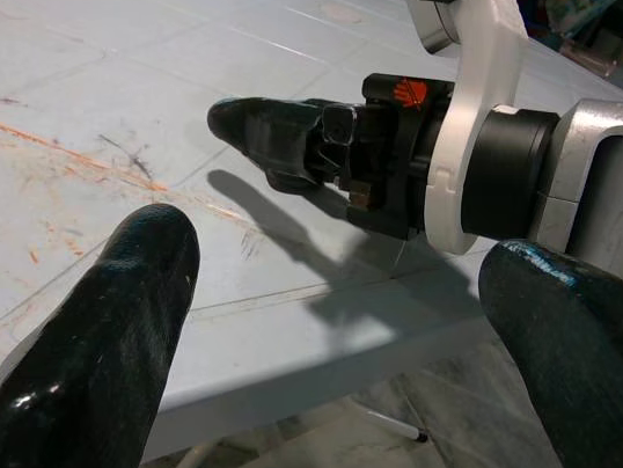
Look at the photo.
Of the point at column 352, row 199 and the point at column 580, row 422, which has the smaller depth? Use a full sentence.
=> Between the point at column 580, row 422 and the point at column 352, row 199, the nearer to the camera turns out to be the point at column 580, row 422.
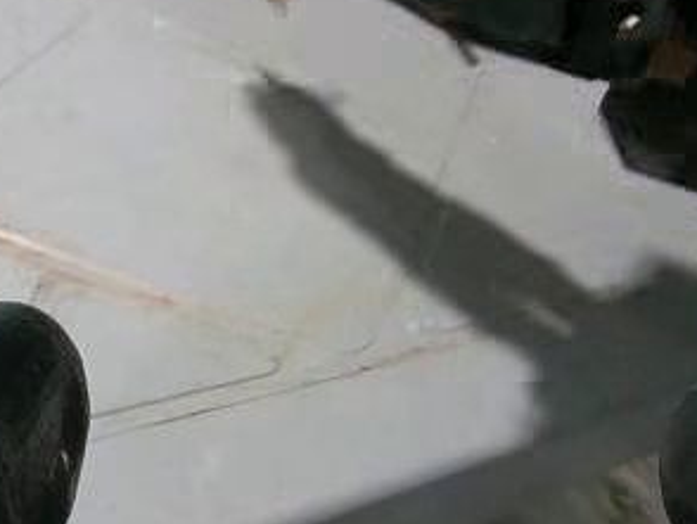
Of the point at column 534, row 437 and the point at column 449, row 88, which has the smaller depth? Use a full sentence.
=> Between the point at column 449, row 88 and the point at column 534, row 437, the nearer to the camera turns out to be the point at column 534, row 437.
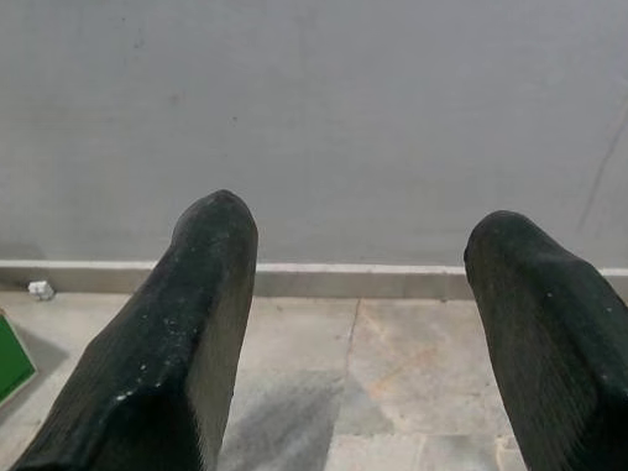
Of the point at column 329, row 304 and the point at column 504, row 129, which has the smaller depth? Use a full sentence.
=> Between the point at column 504, row 129 and the point at column 329, row 304, the nearer to the camera turns out to be the point at column 504, row 129.
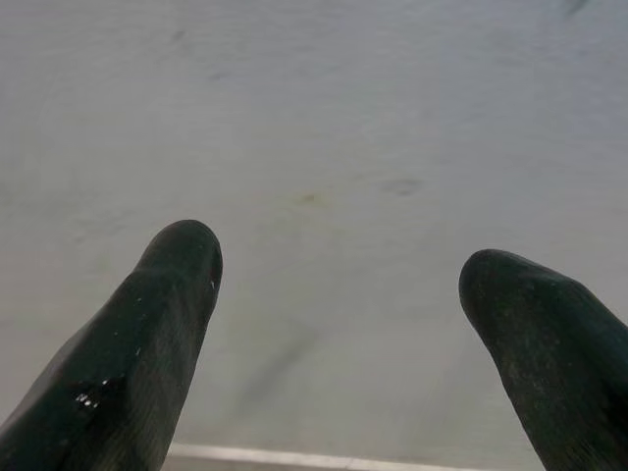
Of the point at column 613, row 20 and the point at column 274, row 336, which has the smaller depth? Use a full sentence.
=> Between the point at column 274, row 336 and the point at column 613, row 20, the nearer to the camera turns out to be the point at column 613, row 20.
